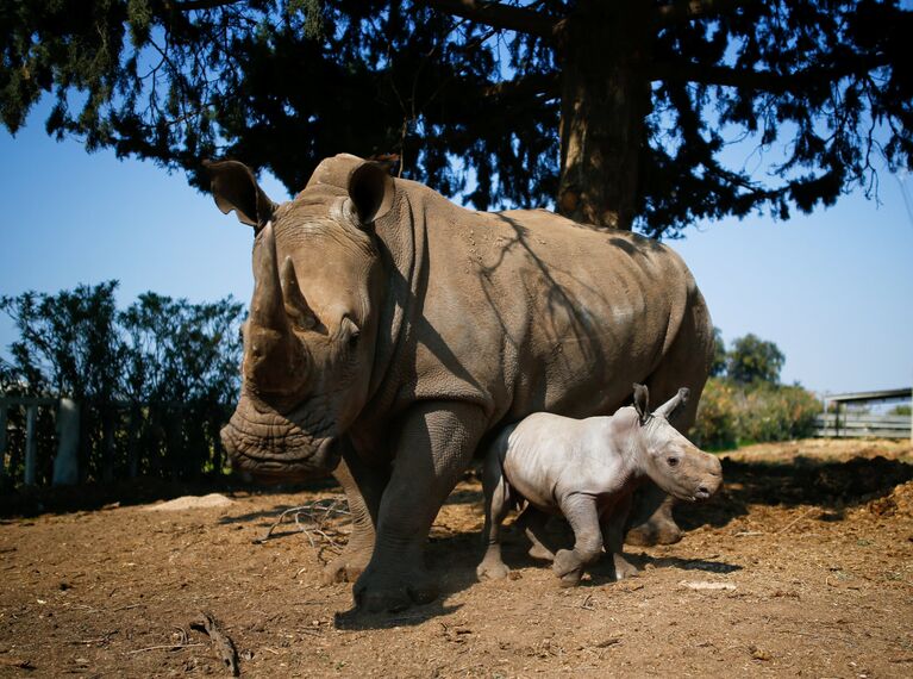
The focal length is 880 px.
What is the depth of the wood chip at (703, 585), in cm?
465.6
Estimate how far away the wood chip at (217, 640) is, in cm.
385.7
